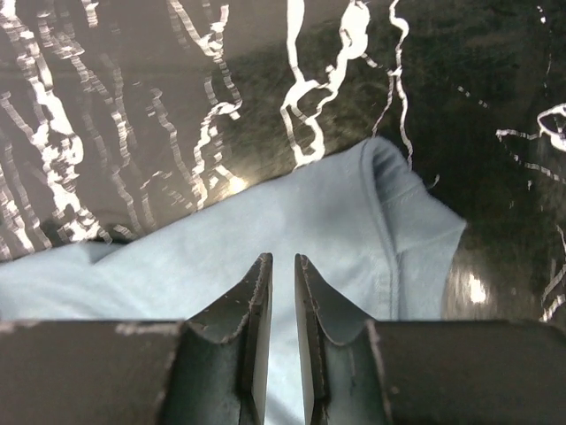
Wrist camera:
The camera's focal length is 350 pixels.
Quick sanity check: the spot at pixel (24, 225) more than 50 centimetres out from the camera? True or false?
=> False
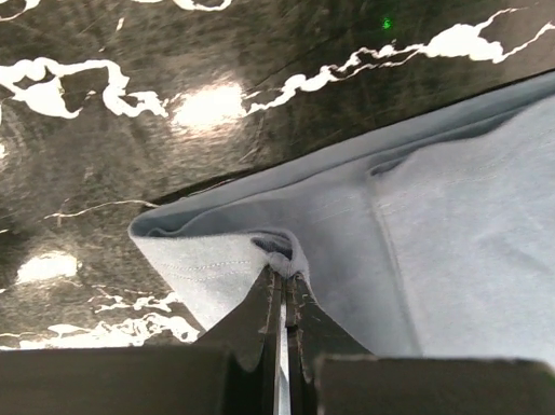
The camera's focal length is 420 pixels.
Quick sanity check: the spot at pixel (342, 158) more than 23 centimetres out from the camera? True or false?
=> False
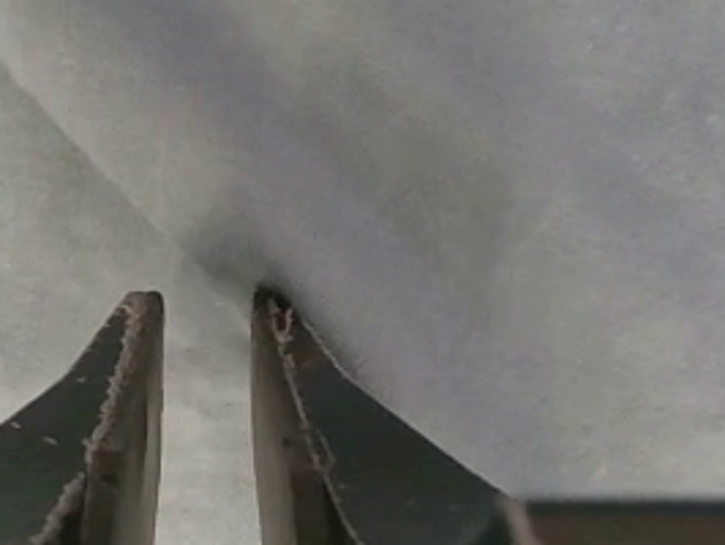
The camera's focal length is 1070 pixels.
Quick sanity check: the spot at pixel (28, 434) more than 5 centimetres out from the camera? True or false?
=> True
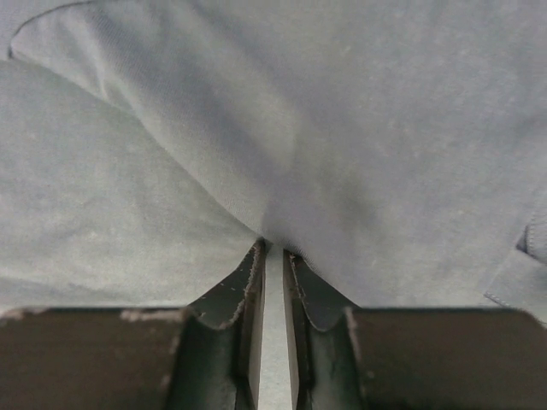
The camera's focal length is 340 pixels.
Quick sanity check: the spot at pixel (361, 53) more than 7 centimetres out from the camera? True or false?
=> True
